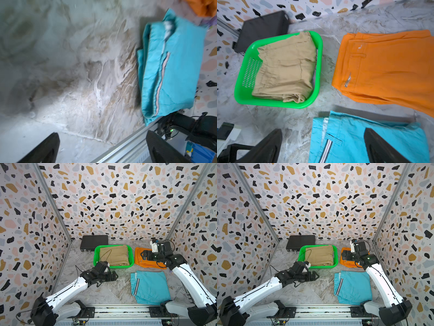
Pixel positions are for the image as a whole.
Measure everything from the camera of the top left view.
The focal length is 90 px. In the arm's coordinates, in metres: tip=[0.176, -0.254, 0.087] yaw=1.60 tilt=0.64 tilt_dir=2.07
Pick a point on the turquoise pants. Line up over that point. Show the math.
Turquoise pants: pixel (178, 63)
Where the gripper would land: (79, 107)
Offset right in the picture ≈ 0.290 m
Offset up in the picture ≈ 0.069 m
Picture right, in the arm's axes = (cos(yaw), sin(yaw)) = (cos(1.60), sin(1.60)) = (-0.029, 1.000)
Picture up, in the arm's axes = (-sin(yaw), cos(yaw)) = (-1.000, -0.029)
Move = offset right × picture right + offset up × picture up = 0.290 × (-0.029, 1.000) + 0.069 × (-1.000, -0.029) = (-0.077, 0.288) m
Goal = tip + move = (0.176, -0.254) + (-0.077, 0.288) = (0.099, 0.034) m
Length of the move = √((-0.077)² + 0.288²) = 0.298 m
Already lined up (within 0.02 m)? 0.298 ≥ 0.02, so no
